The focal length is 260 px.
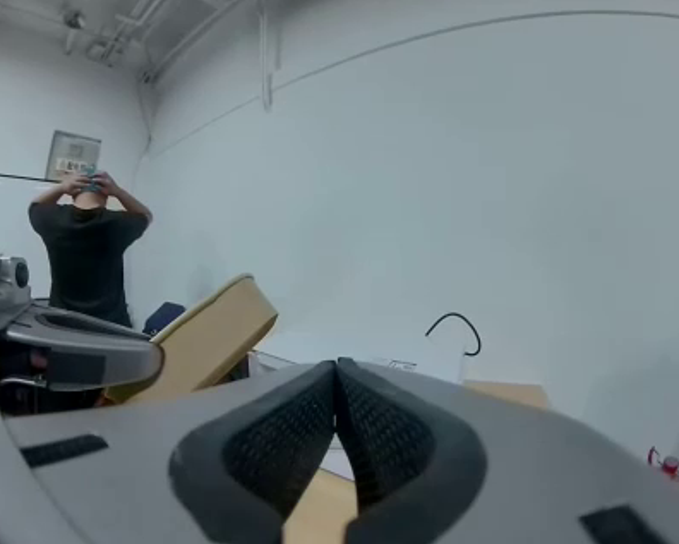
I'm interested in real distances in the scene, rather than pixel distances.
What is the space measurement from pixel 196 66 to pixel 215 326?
2382 millimetres

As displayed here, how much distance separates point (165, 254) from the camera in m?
1.735

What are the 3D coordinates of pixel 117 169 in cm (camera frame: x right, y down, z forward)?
(-199.4, -83.9, 176.5)

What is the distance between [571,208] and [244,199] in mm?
1406

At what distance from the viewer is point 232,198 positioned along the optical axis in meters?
1.323

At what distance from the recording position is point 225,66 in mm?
1339

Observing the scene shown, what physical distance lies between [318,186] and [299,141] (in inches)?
10.04

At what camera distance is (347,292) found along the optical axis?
3.372 feet

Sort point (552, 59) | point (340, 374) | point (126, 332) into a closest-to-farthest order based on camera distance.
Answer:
1. point (340, 374)
2. point (126, 332)
3. point (552, 59)

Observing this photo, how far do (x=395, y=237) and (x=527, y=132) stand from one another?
58.8cm

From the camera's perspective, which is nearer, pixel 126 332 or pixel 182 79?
pixel 126 332

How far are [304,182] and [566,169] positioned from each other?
3.297 feet

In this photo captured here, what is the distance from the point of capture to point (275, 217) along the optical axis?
118.0 centimetres

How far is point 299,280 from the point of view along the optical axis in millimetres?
1135

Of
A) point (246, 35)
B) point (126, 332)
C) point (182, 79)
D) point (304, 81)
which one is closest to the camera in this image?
point (126, 332)

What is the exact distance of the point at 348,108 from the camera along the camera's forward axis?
0.955 m

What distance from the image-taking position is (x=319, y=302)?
1095mm

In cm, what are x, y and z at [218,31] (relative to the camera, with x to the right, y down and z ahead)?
(-95.9, -181.0, 136.9)

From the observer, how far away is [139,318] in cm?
206.6

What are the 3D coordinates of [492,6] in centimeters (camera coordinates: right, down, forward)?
(63.0, -103.4, 61.0)

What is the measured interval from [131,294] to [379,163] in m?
2.593

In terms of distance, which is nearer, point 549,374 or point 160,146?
point 549,374
